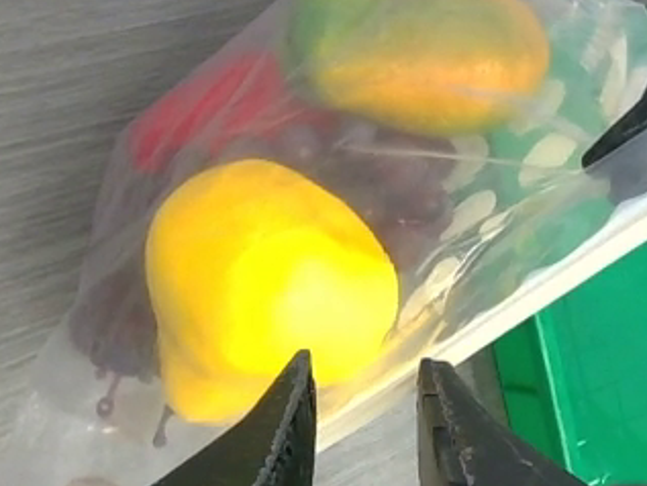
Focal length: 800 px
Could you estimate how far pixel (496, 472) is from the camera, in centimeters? Around 8.7 cm.
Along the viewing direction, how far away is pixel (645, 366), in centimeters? 49.5 cm.
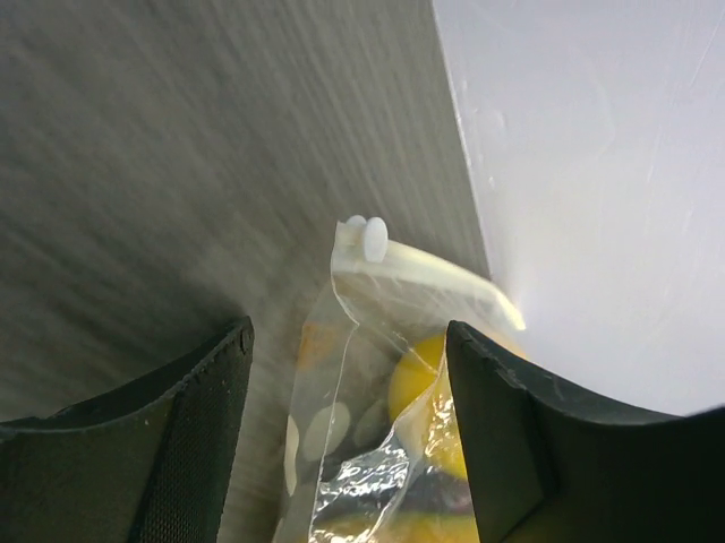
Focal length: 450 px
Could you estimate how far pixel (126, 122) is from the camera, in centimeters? Around 10.1 cm.
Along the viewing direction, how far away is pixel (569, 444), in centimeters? 6.6 cm.
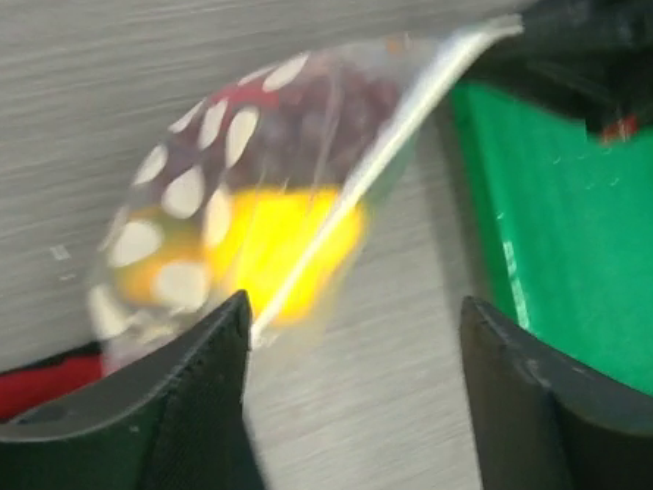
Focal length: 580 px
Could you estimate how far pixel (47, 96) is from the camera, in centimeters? Around 41.8 cm.
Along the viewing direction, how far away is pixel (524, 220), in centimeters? 46.7 cm.
